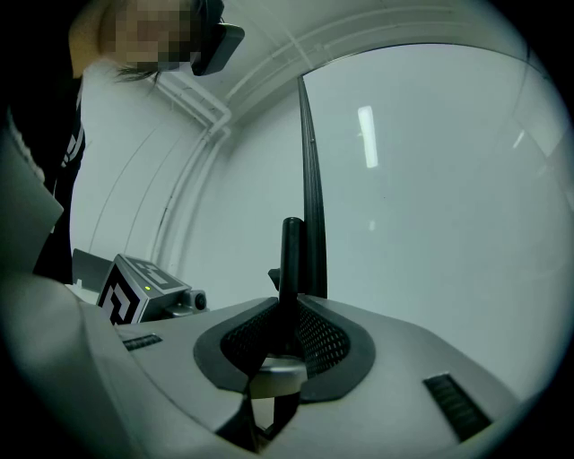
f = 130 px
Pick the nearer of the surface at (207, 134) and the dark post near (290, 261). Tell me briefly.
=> The dark post near (290, 261), by the look of it.
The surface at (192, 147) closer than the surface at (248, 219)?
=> no
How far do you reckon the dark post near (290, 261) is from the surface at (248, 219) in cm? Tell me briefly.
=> Roughly 85.1 cm in a straight line.
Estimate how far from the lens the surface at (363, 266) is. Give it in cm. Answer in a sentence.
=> I'd say 43.3 cm.
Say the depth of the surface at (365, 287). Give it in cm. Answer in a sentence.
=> The surface at (365, 287) sits about 40.8 cm away.
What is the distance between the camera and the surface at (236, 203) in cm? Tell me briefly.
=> About 109.0 cm.
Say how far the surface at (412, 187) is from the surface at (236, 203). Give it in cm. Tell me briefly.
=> About 114.2 cm.
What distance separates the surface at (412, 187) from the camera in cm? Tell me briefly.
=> 39.1 cm from the camera.
